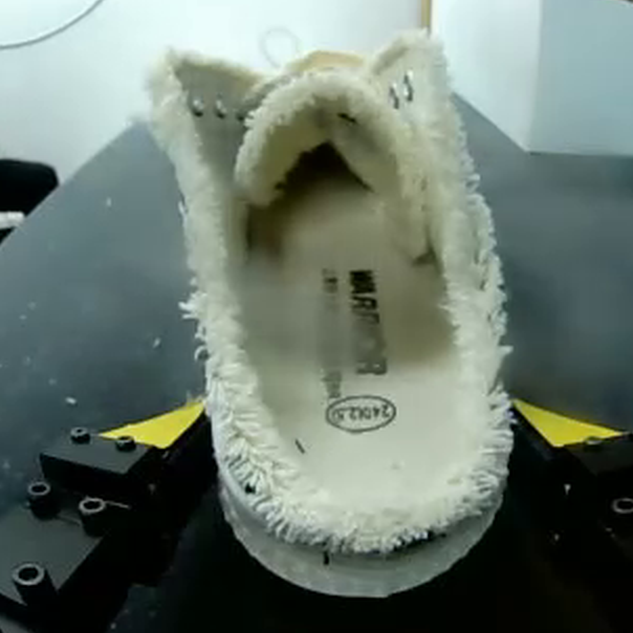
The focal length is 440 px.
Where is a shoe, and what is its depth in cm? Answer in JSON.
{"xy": [346, 302], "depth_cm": 14.4}
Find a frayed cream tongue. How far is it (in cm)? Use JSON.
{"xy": [336, 107], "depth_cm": 12.7}
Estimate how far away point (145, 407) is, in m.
0.130
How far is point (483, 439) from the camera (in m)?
0.078
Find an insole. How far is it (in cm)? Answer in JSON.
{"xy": [351, 344], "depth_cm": 13.0}
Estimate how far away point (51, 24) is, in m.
1.198
